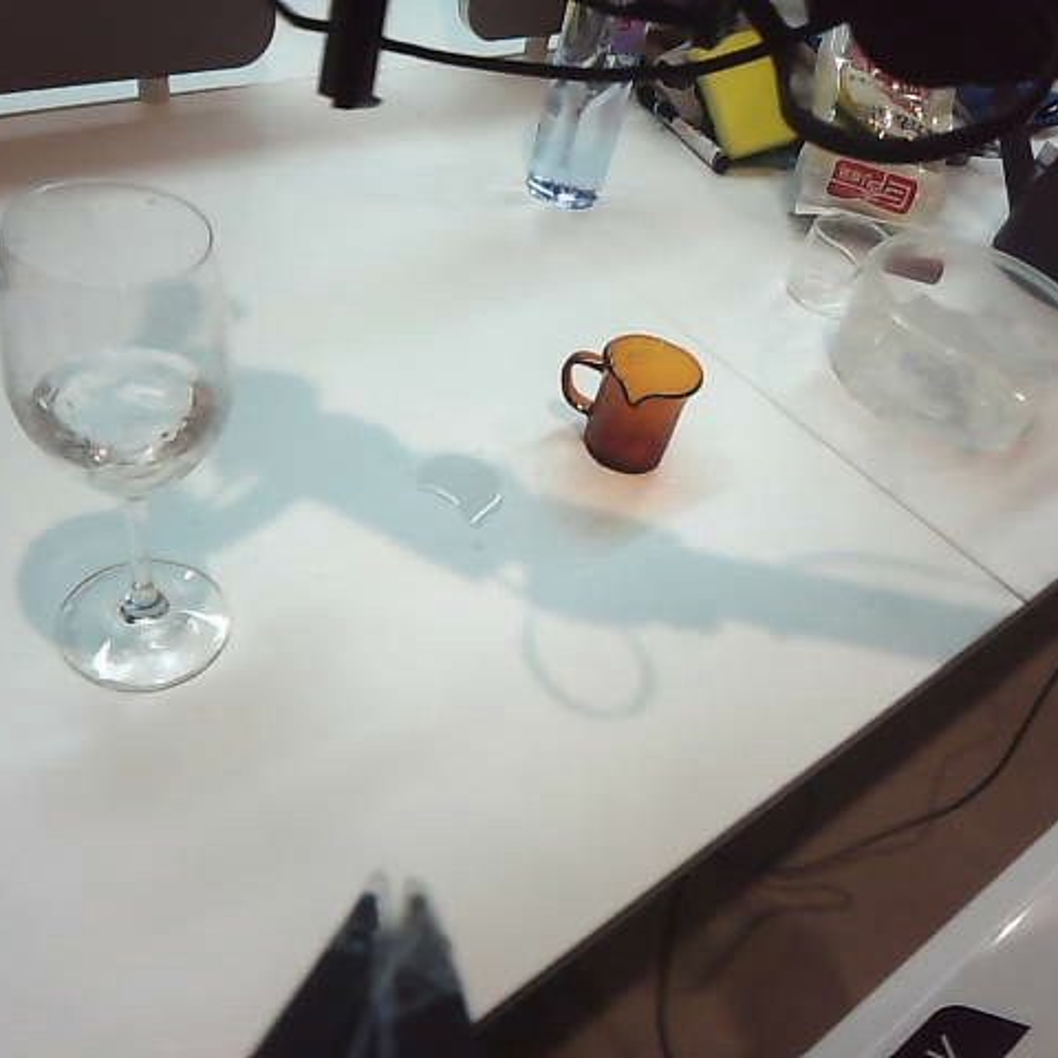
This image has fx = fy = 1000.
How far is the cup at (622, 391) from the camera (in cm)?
58.9
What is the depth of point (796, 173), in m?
0.85
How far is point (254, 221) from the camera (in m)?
0.71
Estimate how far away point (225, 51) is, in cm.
79.8
